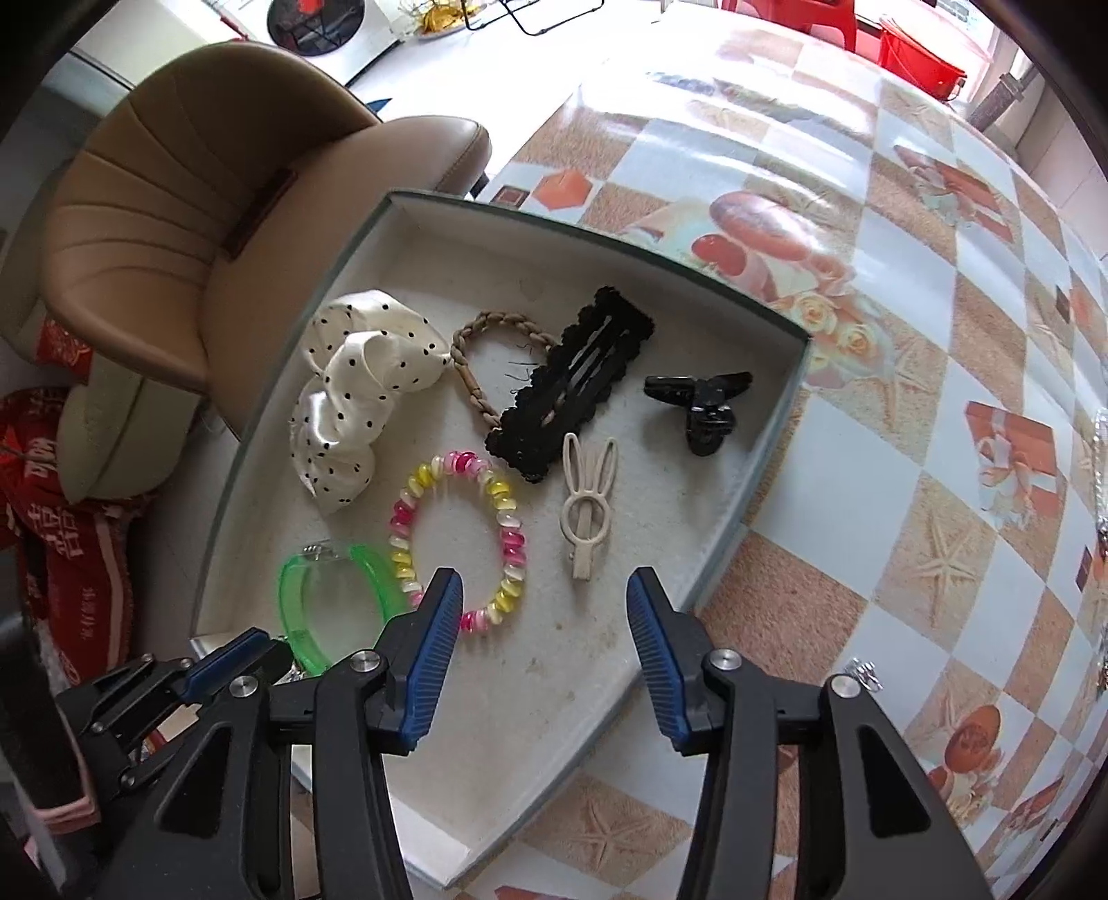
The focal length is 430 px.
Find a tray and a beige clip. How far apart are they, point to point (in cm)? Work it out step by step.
Tray: pixel (528, 695), depth ≈ 16.2 cm
Beige clip: pixel (590, 473), depth ≈ 16.5 cm
Gap across the image ≈ 9.7 cm
Depth gap = 16.5 − 16.2 = 0.3 cm
Straight-line distance = √(gap across the image² + depth gap²) = √(9.7² + 0.3²) = 9.7 cm
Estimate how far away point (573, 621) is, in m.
0.16
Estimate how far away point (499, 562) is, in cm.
17.0
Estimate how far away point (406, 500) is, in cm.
17.6
